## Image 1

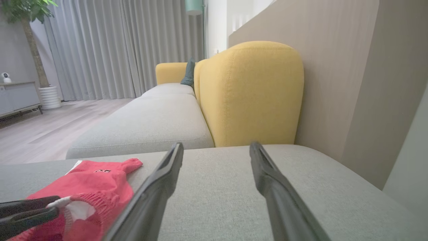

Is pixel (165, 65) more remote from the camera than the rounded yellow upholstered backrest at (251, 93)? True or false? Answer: true
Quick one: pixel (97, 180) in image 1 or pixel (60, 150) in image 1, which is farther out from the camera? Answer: Pixel (60, 150) in image 1, I'd say.
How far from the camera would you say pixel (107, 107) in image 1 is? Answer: It's about 8.9 feet away.
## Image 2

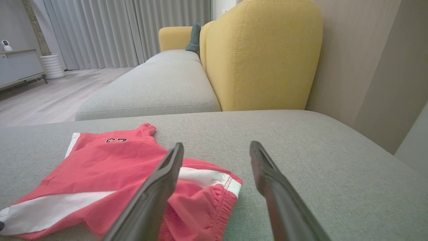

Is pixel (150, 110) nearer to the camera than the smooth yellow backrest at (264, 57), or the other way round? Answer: It's the smooth yellow backrest at (264, 57).
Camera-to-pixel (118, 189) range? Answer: Approximately 0.6 feet.
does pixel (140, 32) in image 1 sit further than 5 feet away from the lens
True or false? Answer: true
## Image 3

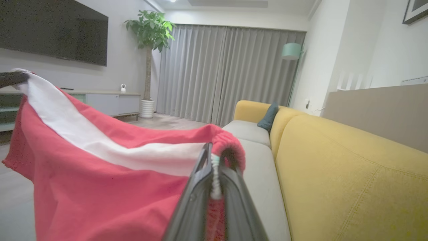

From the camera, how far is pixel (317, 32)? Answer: About 7.1 feet.
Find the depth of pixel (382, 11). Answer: The camera is 4.0 feet from pixel (382, 11).
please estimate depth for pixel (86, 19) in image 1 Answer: 9.7 feet.
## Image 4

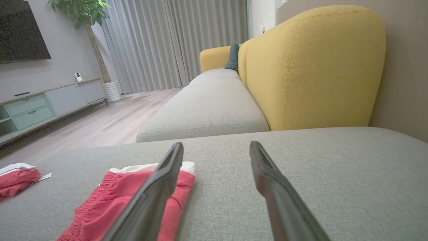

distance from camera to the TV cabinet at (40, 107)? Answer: Estimated at 6.0 feet.
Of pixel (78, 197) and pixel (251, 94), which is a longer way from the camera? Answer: It would be pixel (251, 94).
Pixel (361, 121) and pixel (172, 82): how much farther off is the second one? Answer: Depth difference is 10.7 feet.
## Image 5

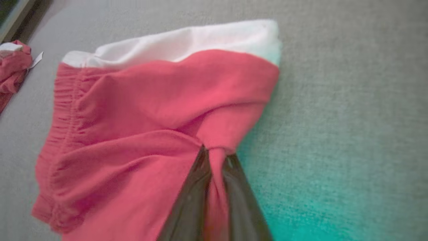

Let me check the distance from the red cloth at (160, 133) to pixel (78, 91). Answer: 0.2 feet
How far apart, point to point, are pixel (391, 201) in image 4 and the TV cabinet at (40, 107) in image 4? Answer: Estimated: 9.3 feet.
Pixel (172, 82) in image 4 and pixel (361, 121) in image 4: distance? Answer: It comes to 12.4 feet.
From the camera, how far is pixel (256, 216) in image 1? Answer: That's 0.8 feet.
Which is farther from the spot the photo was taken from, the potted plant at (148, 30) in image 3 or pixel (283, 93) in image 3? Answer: I think pixel (283, 93) in image 3.
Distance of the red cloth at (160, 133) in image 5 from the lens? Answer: Around 0.4 feet.
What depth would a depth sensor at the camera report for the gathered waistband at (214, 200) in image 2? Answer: The depth is 0.5 feet.
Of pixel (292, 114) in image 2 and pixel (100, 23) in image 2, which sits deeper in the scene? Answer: Pixel (100, 23) in image 2 is farther.
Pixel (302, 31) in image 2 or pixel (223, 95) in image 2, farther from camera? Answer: Pixel (223, 95) in image 2 is the more distant one.
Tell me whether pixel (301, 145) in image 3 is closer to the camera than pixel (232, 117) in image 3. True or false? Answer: true
